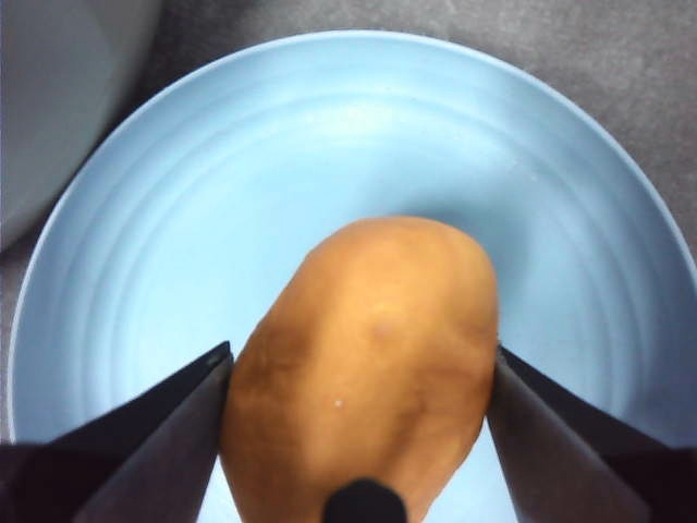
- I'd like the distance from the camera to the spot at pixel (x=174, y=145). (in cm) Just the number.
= 16.1
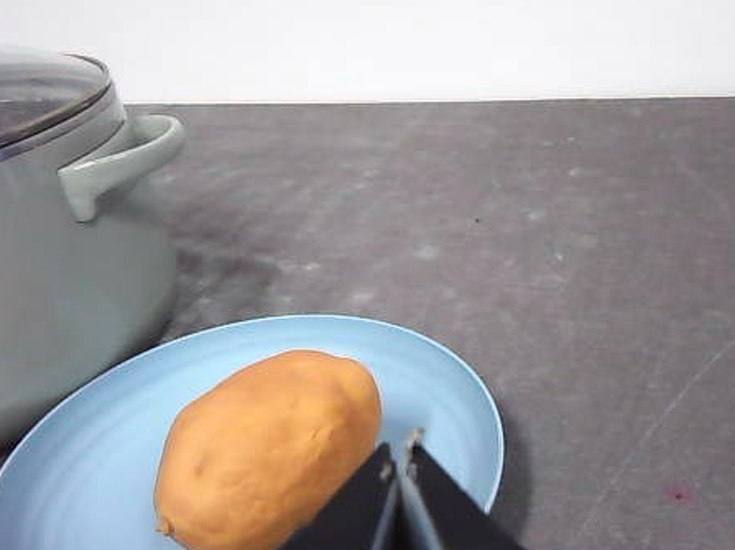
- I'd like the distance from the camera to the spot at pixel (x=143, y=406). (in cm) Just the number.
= 35.0
